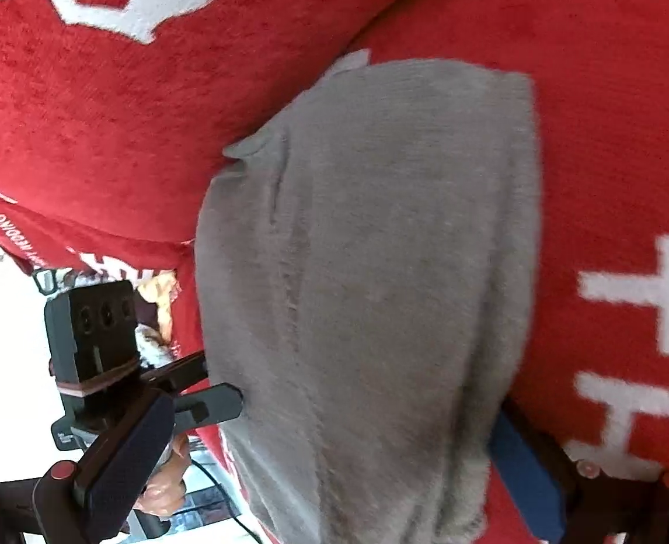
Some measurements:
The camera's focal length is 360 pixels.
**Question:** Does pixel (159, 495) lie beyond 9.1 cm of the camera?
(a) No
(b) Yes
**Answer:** b

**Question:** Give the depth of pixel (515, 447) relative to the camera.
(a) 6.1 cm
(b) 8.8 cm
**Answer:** b

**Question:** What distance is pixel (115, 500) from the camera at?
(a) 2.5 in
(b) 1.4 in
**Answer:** a

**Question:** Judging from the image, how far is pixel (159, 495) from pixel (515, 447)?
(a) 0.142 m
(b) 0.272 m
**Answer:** b

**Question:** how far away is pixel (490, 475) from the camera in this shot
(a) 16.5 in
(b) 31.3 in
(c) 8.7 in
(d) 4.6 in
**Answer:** d

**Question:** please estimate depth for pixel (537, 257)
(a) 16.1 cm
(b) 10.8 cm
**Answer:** b

